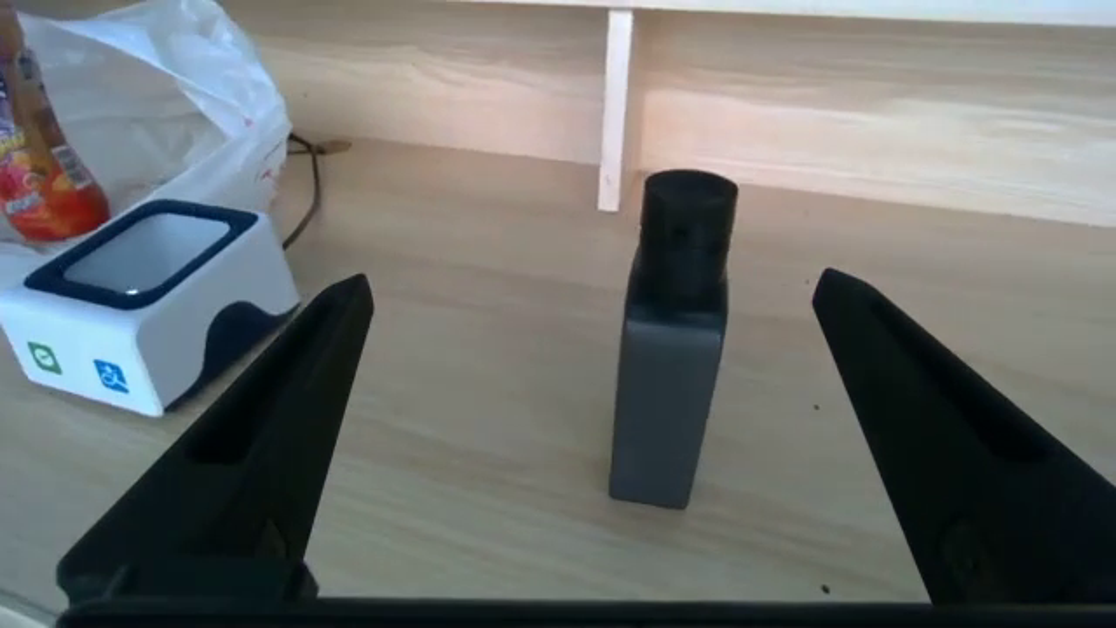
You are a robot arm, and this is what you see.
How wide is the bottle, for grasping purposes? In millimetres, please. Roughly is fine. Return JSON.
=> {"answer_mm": 34}
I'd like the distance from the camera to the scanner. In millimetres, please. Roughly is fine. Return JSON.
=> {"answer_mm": 274}
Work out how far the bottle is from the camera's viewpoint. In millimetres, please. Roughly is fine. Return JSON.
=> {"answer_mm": 207}
